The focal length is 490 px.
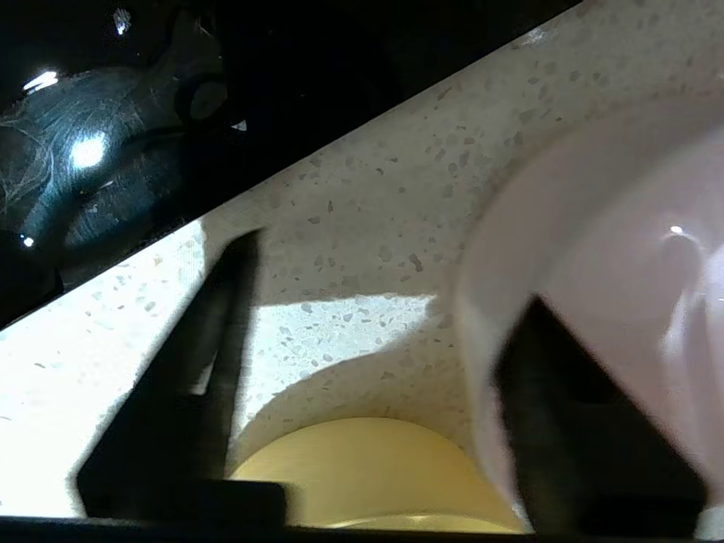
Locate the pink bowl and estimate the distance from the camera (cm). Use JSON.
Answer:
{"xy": [652, 248], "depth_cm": 15.4}

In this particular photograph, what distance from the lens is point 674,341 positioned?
0.541 ft

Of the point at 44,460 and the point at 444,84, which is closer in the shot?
the point at 444,84

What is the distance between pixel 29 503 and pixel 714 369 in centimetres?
22.9

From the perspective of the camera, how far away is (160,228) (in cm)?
11.8

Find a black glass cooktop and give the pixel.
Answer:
(26, 151)

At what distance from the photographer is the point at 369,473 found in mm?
132

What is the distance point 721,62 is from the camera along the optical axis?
131 mm

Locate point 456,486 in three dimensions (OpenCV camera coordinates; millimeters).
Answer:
(26, 60, 137)

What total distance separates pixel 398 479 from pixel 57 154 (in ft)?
0.379

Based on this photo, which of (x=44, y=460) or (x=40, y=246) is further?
(x=44, y=460)

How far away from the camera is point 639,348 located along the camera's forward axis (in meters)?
0.167

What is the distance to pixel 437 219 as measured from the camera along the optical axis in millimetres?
136

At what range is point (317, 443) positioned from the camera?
0.149 metres

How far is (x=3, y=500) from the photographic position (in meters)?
0.152

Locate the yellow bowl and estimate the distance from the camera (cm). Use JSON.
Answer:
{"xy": [366, 468], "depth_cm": 13.4}

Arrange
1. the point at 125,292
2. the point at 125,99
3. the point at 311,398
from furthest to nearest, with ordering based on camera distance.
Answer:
the point at 311,398 > the point at 125,292 > the point at 125,99

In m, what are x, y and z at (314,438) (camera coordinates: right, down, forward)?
(-0.015, 0.052, 0.152)

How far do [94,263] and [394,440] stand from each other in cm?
9.9
